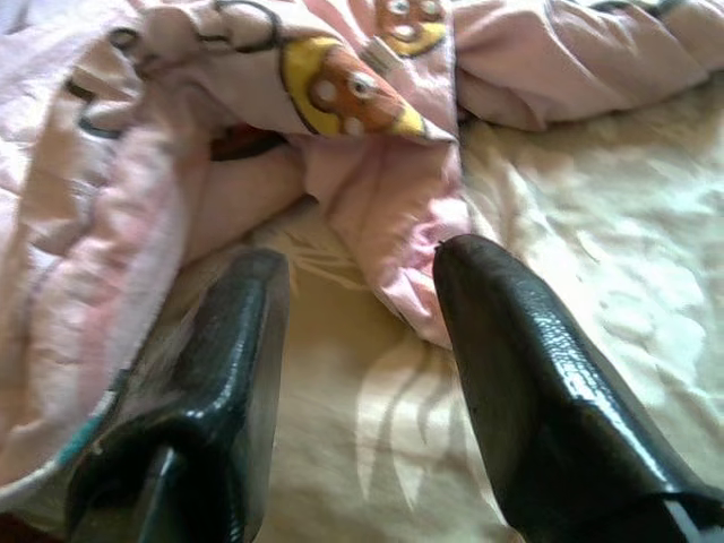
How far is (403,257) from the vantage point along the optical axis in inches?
9.41

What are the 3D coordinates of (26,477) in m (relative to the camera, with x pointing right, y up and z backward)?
(-0.140, -0.089, -0.191)

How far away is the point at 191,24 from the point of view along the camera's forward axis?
0.212 metres

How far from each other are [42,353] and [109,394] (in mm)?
33

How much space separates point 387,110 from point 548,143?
171 millimetres

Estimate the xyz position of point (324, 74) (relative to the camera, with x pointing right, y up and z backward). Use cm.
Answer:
(-1.6, 9.3, -21.6)

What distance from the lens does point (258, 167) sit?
270 millimetres

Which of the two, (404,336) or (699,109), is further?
(699,109)

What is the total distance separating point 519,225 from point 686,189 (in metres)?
0.126

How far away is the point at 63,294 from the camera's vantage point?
0.633 ft

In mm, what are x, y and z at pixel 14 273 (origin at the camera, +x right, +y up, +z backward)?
(-152, -3, -199)

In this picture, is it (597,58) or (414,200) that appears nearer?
(414,200)

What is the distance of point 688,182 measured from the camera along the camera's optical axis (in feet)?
1.017

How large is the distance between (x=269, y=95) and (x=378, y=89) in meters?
0.058

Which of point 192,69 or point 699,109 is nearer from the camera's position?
point 192,69

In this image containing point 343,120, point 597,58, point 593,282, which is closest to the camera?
point 343,120

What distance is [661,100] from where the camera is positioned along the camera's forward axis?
1.142 feet

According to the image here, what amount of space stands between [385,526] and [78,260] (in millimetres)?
184

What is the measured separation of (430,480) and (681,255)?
0.678 feet

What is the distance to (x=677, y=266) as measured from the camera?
26.9cm

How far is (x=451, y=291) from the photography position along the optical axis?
95 millimetres

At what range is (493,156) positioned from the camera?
12.68 inches

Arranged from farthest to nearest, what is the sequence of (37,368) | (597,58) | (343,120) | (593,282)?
1. (597,58)
2. (593,282)
3. (343,120)
4. (37,368)
